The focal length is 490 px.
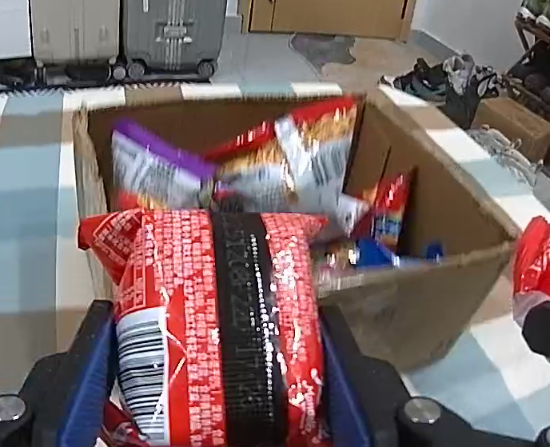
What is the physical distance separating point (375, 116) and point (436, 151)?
7.8 centimetres

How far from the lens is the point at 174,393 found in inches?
3.99

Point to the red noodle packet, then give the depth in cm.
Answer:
(221, 328), 10.7 cm

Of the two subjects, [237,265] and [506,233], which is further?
[506,233]

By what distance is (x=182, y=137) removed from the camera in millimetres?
379

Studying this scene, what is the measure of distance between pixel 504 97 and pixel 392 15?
1241 millimetres

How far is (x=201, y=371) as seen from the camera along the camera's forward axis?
4.04 inches

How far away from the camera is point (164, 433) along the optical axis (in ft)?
0.328

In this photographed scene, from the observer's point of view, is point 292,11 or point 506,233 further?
point 292,11

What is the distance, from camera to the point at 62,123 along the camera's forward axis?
57.6 centimetres

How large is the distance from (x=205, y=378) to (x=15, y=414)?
42mm

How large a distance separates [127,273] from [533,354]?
41.4 cm

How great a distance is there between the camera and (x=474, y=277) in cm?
29.8

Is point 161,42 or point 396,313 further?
point 161,42

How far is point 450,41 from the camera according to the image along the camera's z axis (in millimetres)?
2911

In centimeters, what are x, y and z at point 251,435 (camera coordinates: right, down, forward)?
(-0.4, 4.6, 10.0)

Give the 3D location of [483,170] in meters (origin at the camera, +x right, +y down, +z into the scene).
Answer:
(0.288, -0.068, 0.633)

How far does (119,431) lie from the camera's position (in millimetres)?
105
